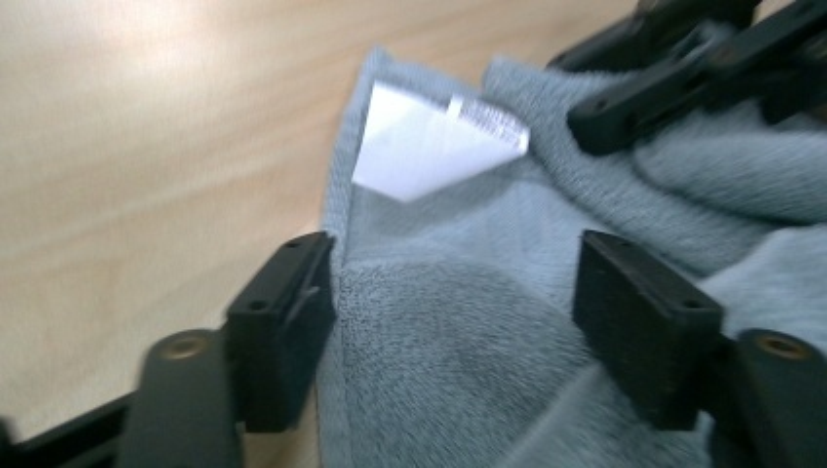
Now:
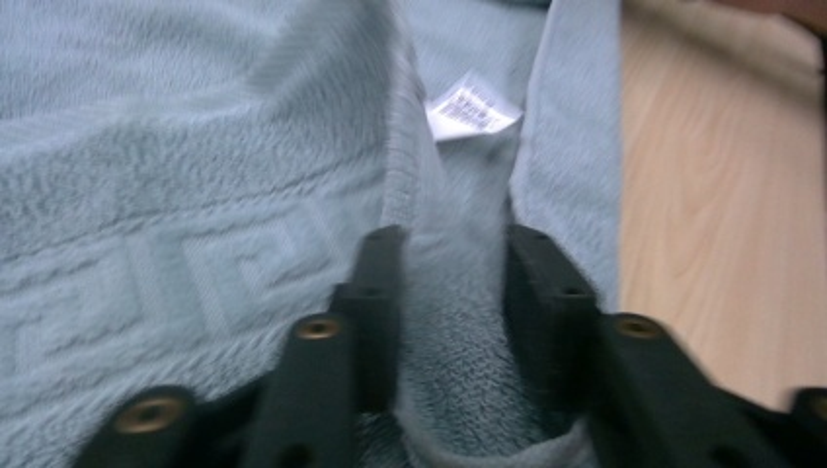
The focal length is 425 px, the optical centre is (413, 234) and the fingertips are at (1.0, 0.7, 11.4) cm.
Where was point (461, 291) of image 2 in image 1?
[739, 316]
